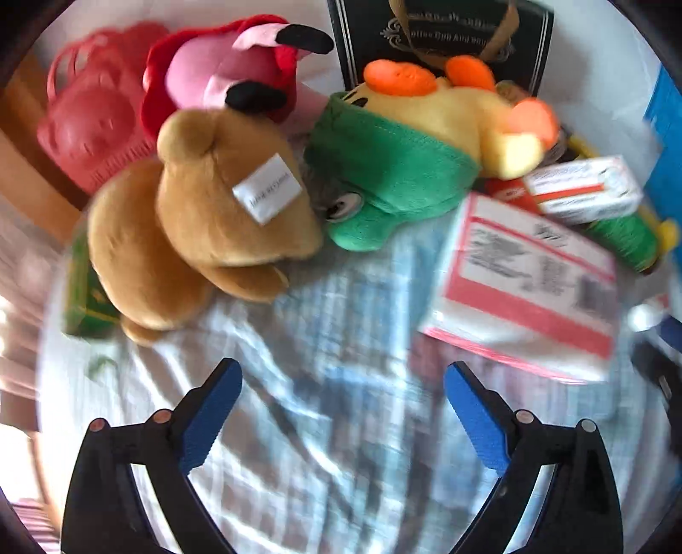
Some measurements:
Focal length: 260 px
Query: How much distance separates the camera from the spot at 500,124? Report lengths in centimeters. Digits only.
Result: 13.3
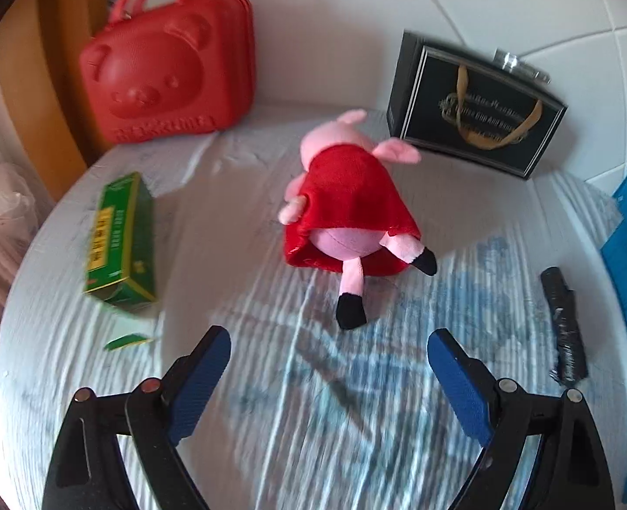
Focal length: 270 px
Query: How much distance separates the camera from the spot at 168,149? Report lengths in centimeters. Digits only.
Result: 35.7
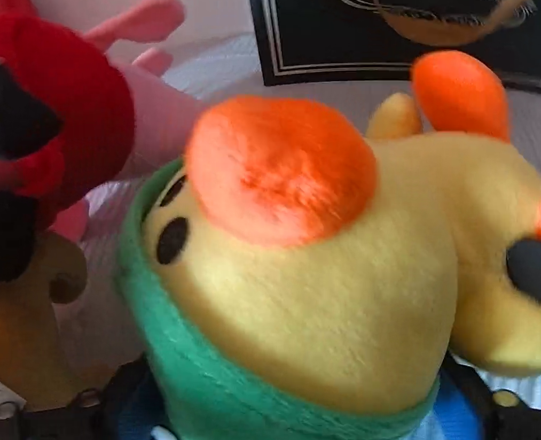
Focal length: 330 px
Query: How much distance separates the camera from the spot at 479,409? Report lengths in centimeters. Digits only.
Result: 6.3
